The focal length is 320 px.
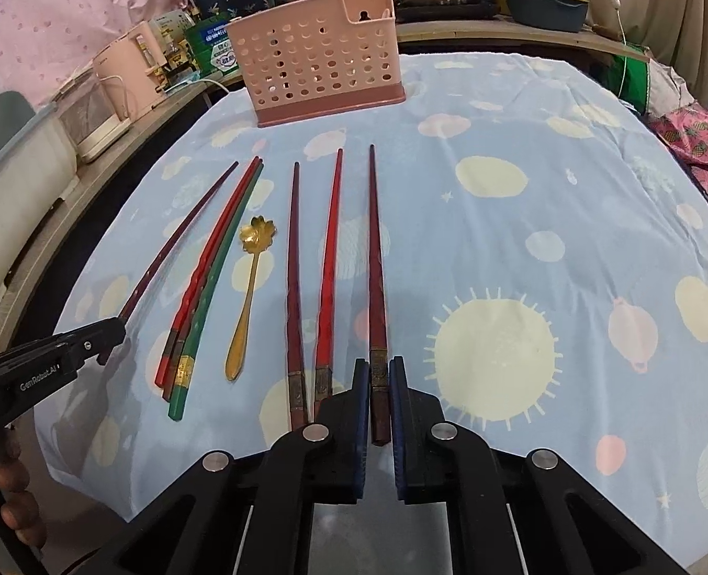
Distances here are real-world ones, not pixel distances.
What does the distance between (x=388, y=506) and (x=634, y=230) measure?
0.724 ft

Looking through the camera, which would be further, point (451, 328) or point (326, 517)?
point (451, 328)

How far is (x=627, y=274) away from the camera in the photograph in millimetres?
140

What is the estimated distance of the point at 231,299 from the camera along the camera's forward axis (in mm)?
201

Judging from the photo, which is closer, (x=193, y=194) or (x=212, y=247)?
(x=212, y=247)

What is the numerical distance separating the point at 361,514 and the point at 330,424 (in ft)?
0.204

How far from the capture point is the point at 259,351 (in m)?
0.171

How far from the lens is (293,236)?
0.716 ft

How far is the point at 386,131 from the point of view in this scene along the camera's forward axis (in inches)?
10.90

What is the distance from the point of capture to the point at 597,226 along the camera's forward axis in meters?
0.163

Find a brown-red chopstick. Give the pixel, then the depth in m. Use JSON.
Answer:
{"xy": [375, 262], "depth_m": 0.185}

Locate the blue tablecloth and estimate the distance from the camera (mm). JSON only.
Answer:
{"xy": [561, 188], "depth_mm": 189}

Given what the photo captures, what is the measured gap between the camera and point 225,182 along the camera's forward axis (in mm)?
295

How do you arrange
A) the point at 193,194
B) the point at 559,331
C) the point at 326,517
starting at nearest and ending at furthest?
the point at 326,517 < the point at 559,331 < the point at 193,194

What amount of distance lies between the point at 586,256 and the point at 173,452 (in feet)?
0.859

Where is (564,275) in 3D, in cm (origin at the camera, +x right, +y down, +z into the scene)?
(11.5, -0.7, 15.1)

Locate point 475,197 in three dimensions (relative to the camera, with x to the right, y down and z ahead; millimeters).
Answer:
(81, -61, 201)

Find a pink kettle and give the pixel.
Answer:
(127, 68)

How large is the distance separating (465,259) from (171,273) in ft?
0.717

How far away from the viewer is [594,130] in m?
0.225
